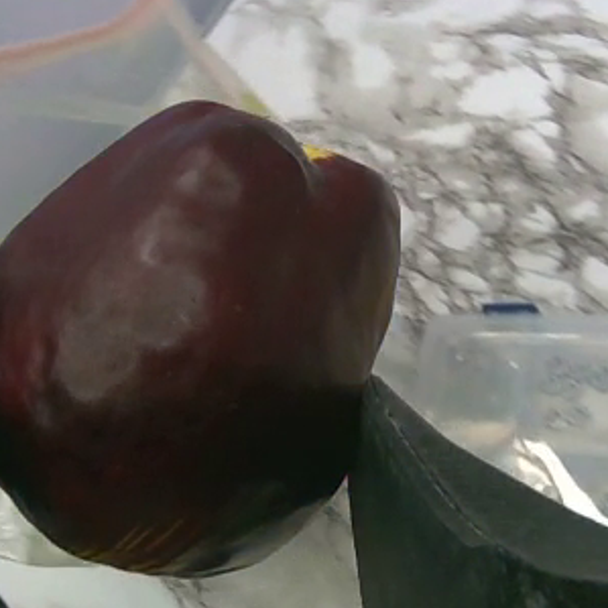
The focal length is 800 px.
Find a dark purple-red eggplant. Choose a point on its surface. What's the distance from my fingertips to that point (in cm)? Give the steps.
Where the fingertips would meet: pixel (178, 396), depth ≈ 14.9 cm
Dark purple-red eggplant: pixel (188, 328), depth ≈ 11.4 cm
Ahead = object depth - fingertip depth = 11.4 - 14.9 = -3.5 cm
Right of the fingertips ≈ 0.3 cm
Down from the fingertips ≈ -1.4 cm
Distance = √(ahead² + right² + down²) = √((-3.5)² + 0.3² + (-1.4)²) = 3.8 cm
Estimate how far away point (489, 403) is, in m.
0.414
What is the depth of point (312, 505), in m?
0.138
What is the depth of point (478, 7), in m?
0.533
